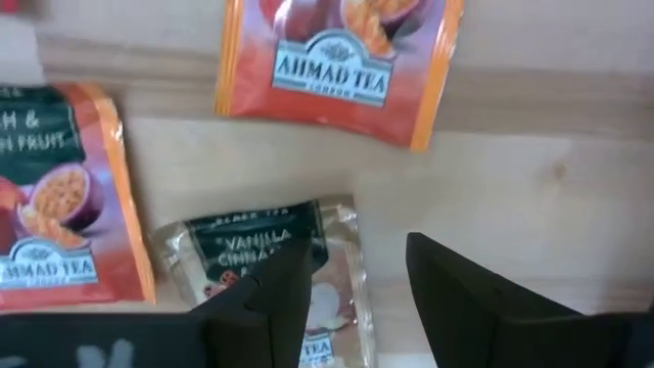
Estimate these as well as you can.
Which has the larger distance to the camera, the pale vanilla tea sachet at pixel x=340, y=268 or the surface at x=240, y=47? Tell me briefly. Probably the pale vanilla tea sachet at pixel x=340, y=268.
How far off is the pale vanilla tea sachet at pixel x=340, y=268 from the surface at x=514, y=80 in cm? Answer in a sentence. The distance is about 8.1 cm.
Less than 7 cm between the lens and the surface at x=369, y=264? True or false? false
What is the distance between the camera and the surface at x=301, y=157 in cm? Tell me briefly. Roughly 10.4 cm.
I want to know how far the surface at x=124, y=201 is from the camera. (in cm) Tell me briefly. Around 10.4 cm.
depth of the surface at x=494, y=212
(in cm) Tell me briefly. Depth: 11.2 cm.
What's the z-distance of the surface at x=354, y=249 from the camera in cm? Tell me briefly. Approximately 11.5 cm.
Along the viewing direction, how far away is the surface at x=514, y=80 in cm? Answer in a sentence. I'd estimate 9.8 cm.
